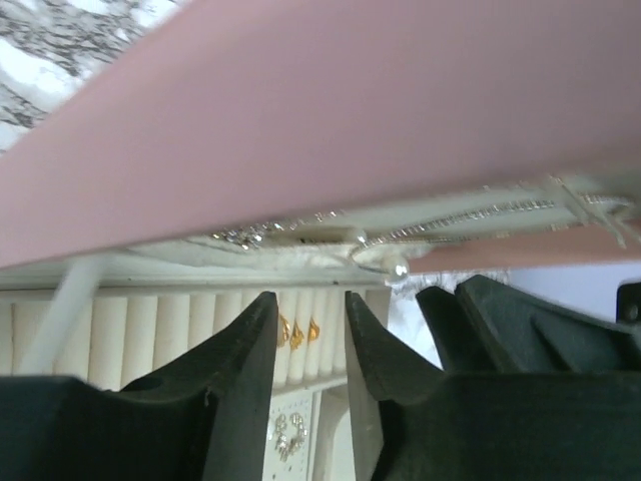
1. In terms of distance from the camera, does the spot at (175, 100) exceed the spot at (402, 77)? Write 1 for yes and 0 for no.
1
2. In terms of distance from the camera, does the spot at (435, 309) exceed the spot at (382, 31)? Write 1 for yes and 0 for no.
1
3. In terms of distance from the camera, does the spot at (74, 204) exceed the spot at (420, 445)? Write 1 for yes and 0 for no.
1
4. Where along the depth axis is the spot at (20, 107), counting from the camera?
Maybe 19.9 cm.
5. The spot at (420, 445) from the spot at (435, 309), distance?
It comes to 20.3 cm.
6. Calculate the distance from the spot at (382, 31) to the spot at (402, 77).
I'd say 0.7 cm.
